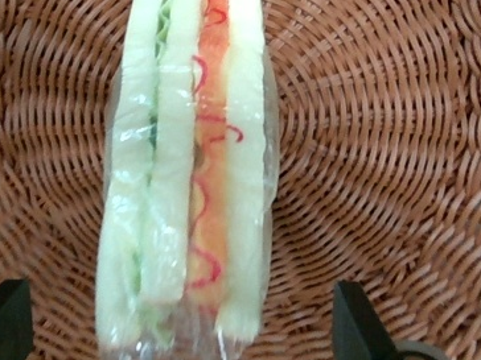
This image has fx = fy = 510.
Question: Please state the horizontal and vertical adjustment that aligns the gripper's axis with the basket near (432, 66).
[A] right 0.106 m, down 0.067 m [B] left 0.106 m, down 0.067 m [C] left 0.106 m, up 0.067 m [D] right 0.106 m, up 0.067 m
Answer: D

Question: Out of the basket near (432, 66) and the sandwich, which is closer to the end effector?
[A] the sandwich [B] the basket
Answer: A

